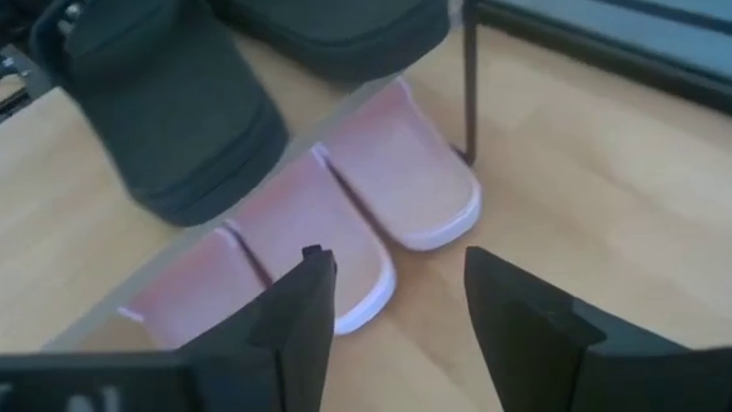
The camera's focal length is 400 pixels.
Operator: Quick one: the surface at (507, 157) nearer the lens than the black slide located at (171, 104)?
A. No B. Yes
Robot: A
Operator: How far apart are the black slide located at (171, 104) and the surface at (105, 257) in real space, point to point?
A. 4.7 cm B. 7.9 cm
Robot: B
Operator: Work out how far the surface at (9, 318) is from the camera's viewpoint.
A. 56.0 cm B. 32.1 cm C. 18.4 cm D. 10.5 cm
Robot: C
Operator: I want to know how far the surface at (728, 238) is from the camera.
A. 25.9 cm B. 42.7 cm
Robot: A
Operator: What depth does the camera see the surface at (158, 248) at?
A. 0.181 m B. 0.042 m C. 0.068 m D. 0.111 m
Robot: A
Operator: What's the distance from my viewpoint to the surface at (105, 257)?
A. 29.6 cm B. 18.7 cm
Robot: B
